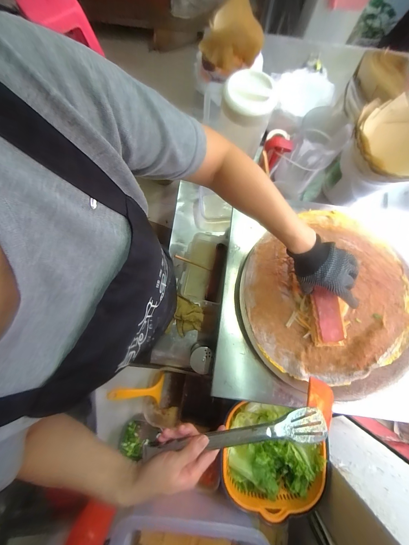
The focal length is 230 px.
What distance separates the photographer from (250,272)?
50.0 centimetres

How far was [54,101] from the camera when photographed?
163mm

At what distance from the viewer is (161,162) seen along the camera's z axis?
0.870ft

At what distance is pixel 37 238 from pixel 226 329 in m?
0.40

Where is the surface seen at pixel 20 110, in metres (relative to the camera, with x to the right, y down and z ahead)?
(-0.127, -0.112, 0.158)

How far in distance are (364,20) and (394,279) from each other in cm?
149.6

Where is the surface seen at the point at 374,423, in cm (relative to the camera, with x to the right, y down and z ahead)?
(61.2, 54.1, 83.4)

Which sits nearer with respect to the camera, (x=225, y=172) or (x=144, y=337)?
(x=225, y=172)

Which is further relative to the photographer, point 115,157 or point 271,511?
point 271,511

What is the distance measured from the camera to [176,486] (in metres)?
0.32

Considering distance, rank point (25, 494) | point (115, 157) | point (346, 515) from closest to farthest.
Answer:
1. point (115, 157)
2. point (346, 515)
3. point (25, 494)

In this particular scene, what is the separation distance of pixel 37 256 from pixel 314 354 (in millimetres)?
487

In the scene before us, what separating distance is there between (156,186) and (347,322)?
1454 millimetres

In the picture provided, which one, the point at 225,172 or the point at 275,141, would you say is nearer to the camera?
the point at 225,172

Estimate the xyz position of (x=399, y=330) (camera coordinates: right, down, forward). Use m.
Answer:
(0.400, 0.118, 0.473)

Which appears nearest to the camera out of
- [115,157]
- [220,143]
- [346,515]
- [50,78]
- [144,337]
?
[50,78]

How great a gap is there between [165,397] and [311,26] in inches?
76.46

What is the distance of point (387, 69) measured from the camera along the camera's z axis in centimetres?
57.2

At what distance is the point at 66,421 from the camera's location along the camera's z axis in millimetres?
379

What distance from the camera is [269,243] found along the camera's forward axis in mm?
510

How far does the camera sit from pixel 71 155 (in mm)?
191

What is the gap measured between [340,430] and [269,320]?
569 mm

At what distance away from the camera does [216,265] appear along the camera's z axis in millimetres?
690
